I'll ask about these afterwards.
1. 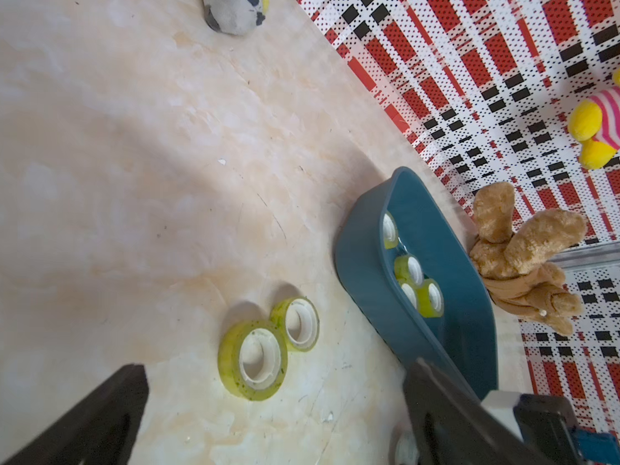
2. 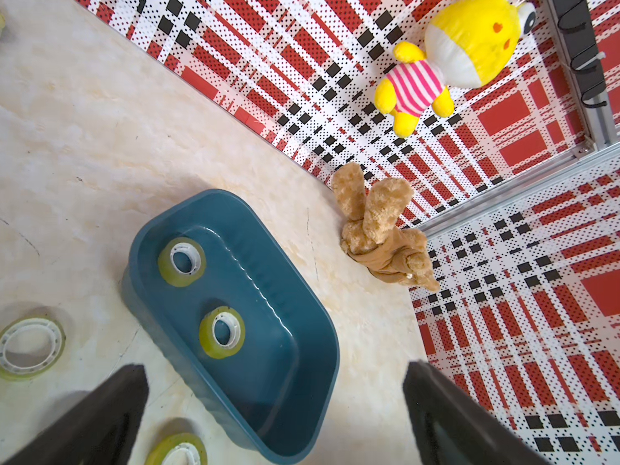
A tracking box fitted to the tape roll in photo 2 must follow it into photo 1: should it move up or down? Down.
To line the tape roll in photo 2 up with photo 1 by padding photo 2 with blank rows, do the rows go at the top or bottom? Top.
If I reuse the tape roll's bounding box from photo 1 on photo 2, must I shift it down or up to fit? Up.
